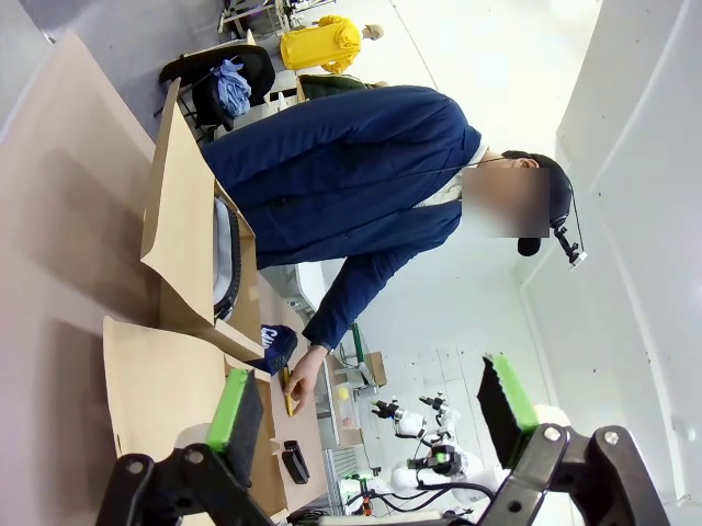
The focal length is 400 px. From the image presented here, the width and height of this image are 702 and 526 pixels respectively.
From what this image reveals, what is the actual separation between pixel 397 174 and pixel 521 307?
354.3cm

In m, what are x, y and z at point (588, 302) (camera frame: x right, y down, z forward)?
(2.020, 0.291, 2.959)

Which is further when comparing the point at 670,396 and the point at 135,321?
the point at 670,396

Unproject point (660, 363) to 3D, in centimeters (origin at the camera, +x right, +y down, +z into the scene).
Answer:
(208.0, 63.4, 203.6)

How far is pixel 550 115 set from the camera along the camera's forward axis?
3230 mm

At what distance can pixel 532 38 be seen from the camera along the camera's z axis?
276.6 cm

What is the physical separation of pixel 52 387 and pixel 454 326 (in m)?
3.884

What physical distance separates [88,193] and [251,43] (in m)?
2.502

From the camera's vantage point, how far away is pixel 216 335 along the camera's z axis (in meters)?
0.497

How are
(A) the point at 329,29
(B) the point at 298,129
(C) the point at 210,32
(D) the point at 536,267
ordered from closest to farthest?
(B) the point at 298,129 < (A) the point at 329,29 < (C) the point at 210,32 < (D) the point at 536,267

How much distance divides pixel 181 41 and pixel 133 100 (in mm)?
1042

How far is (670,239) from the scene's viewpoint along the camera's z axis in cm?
189.8

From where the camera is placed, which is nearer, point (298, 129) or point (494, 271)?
point (298, 129)

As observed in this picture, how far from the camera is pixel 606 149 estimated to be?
2.488m

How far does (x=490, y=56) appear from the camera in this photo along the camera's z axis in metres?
2.953

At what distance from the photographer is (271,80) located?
94.35 inches

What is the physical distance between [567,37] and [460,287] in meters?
2.728

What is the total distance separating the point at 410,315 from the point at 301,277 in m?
2.580

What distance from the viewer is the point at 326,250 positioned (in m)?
0.963

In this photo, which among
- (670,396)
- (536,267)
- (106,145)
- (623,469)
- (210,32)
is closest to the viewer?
(623,469)

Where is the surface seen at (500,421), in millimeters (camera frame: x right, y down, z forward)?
(48, 49, 115)

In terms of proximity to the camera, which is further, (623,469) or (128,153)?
(128,153)

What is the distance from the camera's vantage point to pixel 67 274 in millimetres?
325
